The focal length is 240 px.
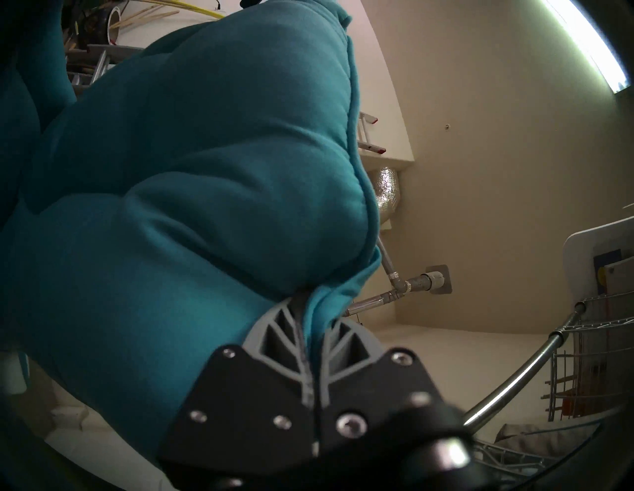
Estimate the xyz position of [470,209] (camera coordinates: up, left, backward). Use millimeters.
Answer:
(268, -1385, -2019)

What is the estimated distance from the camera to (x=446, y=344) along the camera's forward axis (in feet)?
6.041

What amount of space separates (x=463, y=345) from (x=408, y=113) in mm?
2391

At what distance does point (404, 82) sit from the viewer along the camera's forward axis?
2556 mm

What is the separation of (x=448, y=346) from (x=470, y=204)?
1.226 meters

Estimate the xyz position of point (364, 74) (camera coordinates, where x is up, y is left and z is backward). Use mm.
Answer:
(1813, -548, -2465)

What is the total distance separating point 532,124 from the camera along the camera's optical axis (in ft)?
4.814

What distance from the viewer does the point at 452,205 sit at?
7.153ft

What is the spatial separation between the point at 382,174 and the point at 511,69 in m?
1.501

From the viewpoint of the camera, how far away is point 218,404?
57 mm

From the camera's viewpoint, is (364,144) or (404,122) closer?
(364,144)

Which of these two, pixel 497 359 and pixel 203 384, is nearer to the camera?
pixel 203 384

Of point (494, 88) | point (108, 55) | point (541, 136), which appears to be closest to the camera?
point (108, 55)

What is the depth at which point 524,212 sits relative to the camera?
5.265 ft

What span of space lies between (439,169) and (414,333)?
165.5 centimetres

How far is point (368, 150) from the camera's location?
2.250 metres

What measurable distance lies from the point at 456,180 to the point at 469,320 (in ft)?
4.273

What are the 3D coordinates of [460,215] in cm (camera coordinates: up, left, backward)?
(21.8, -134.3, -210.3)

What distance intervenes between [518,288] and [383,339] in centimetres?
126.8

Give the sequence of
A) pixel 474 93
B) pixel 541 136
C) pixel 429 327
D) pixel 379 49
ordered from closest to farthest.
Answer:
pixel 541 136 < pixel 474 93 < pixel 429 327 < pixel 379 49

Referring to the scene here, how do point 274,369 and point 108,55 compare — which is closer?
point 274,369

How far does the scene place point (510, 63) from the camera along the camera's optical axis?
4.961 feet

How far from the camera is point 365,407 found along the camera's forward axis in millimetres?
56
